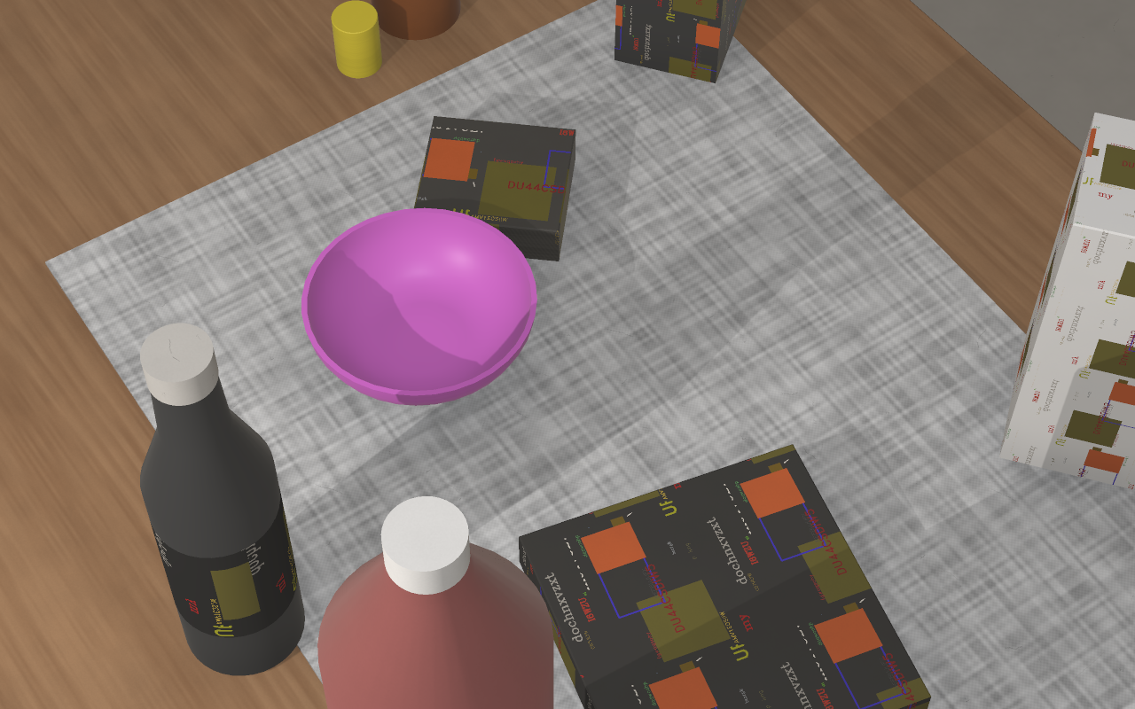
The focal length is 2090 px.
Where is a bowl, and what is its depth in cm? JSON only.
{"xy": [419, 306], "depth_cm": 115.6}
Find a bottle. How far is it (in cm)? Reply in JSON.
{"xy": [216, 512], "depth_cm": 91.1}
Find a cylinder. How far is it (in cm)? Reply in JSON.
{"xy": [356, 39], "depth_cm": 123.7}
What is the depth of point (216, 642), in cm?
100.1
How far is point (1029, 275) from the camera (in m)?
1.178
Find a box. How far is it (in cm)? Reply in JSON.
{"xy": [502, 178], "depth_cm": 117.9}
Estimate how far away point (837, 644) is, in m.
1.009
